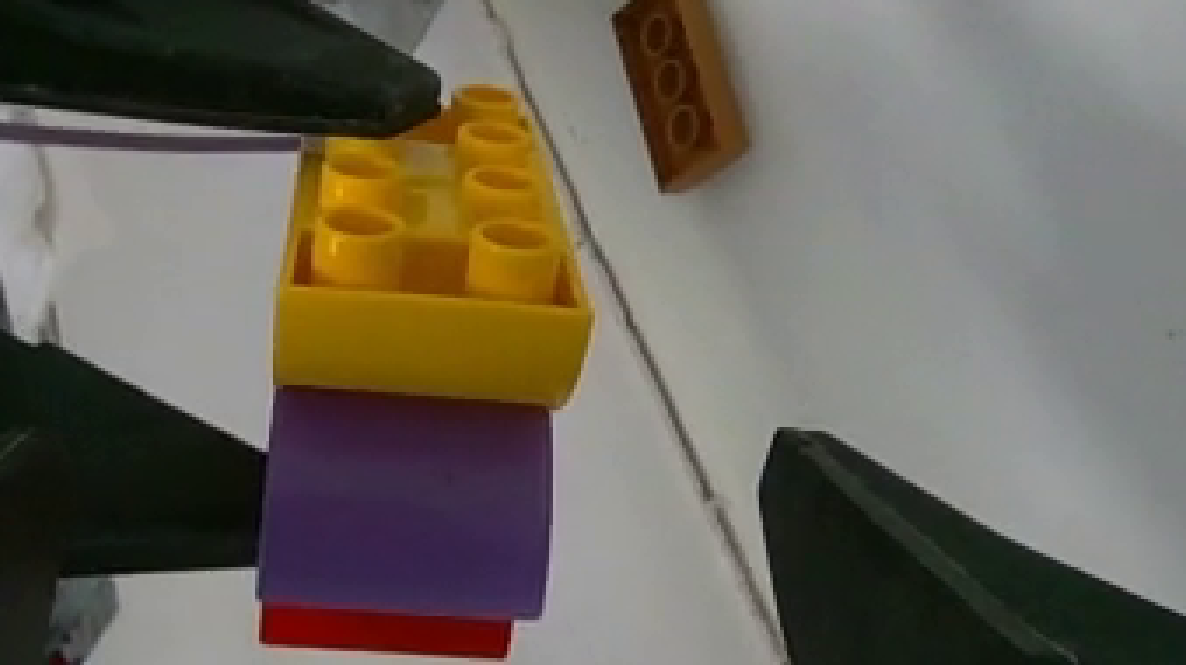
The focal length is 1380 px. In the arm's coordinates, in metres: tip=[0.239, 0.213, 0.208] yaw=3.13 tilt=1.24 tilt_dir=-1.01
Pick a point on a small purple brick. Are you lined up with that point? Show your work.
Small purple brick: at (407, 505)
Spot straight below the gripper: (433, 460)
Gap right in the image: about 0.000 m
Gap up in the image: about -0.005 m
Image right, in the arm's axes = (cos(yaw), sin(yaw)) = (cos(3.13), sin(3.13)) = (-1.000, 0.012)
Image up, in the arm's axes = (-sin(yaw), cos(yaw)) = (-0.012, -1.000)
Move = gap right * image right + gap up * image up = 0.000 * (-1.000, 0.012) + (-0.005) * (-0.012, -1.000) = (0.000, 0.005) m
Target = tip + move = (0.239, 0.213) + (0.000, 0.005) = (0.239, 0.218) m
Distance to move = sqrt(0.000^2 + 0.005^2) = 0.005 m
Lined up (within 0.02 m)? 0.005 < 0.02, so yes
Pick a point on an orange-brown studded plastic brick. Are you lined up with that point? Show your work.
Orange-brown studded plastic brick: at (666, 33)
Spot straight below the gripper: (433, 460)
Gap right in the image: about -0.187 m, ignoring height (the point only appears right of the landing spot because of the viewpoint)
Gap up in the image: about 0.108 m
Image right, in the arm's axes = (cos(yaw), sin(yaw)) = (cos(3.13), sin(3.13)) = (-1.000, 0.012)
Image up, in the arm's axes = (-sin(yaw), cos(yaw)) = (-0.012, -1.000)
Move = gap right * image right + gap up * image up = -0.187 * (-1.000, 0.012) + 0.108 * (-0.012, -1.000) = (0.186, -0.110) m
Target = tip + move = (0.239, 0.213) + (0.186, -0.110) = (0.425, 0.103) m
Distance to move = sqrt(0.186^2 + (-0.110)^2) = 0.216 m
Lined up (within 0.02 m)? 0.216 >= 0.02, so no
